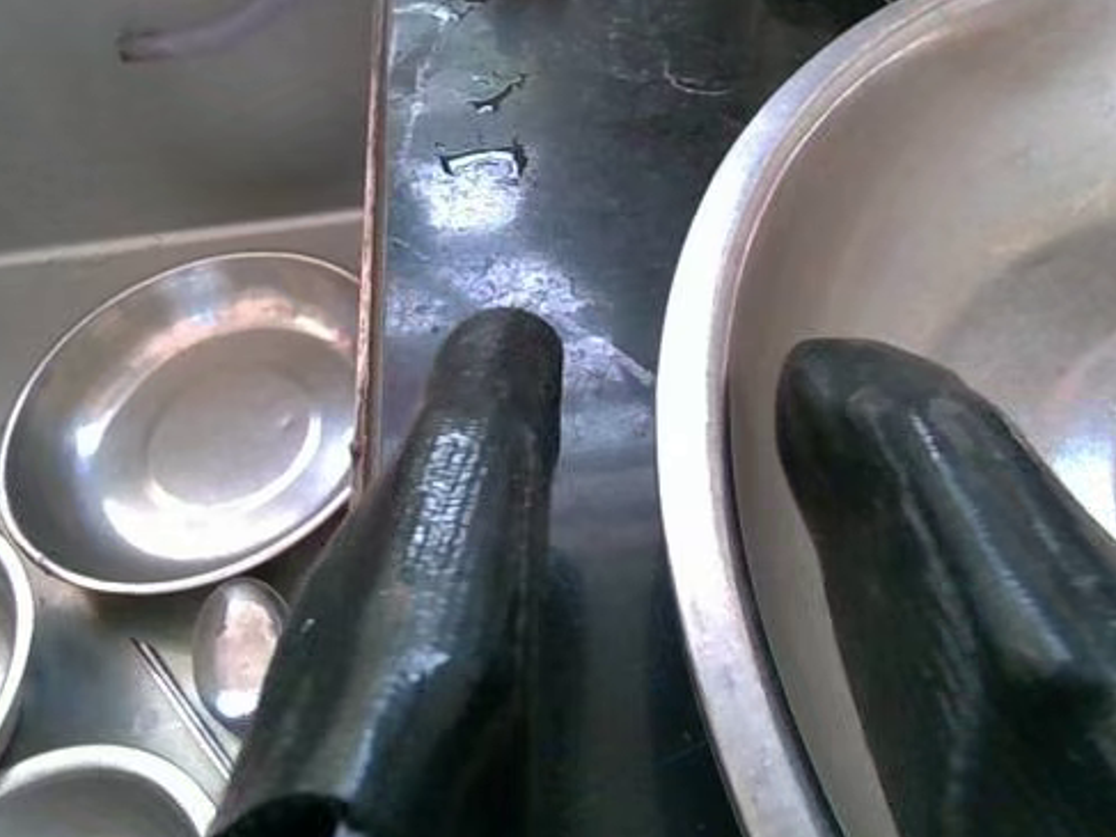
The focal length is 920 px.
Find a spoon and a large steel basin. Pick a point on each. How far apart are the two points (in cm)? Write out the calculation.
Spoon: pixel (234, 636), depth ≈ 33.7 cm
Large steel basin: pixel (997, 351), depth ≈ 13.6 cm
Offset in the image plane ≈ 21.3 cm
Depth offset = 33.7 - 13.6 = 20.1 cm
Total distance = √(offset in the image plane² + depth offset²) = √(21.3² + 20.1²) = 29.3 cm
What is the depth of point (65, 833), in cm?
29.1
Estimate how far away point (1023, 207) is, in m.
0.146
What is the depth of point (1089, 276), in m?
0.144
